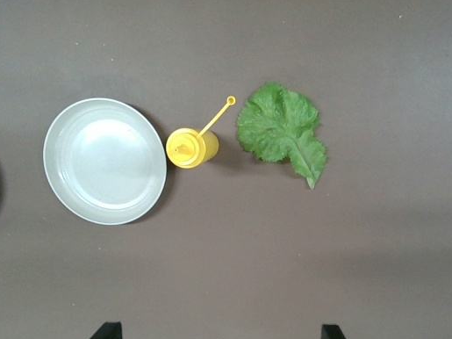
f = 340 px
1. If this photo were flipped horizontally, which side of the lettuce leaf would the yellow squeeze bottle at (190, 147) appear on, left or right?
right
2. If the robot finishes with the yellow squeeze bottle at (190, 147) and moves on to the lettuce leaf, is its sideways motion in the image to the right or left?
right
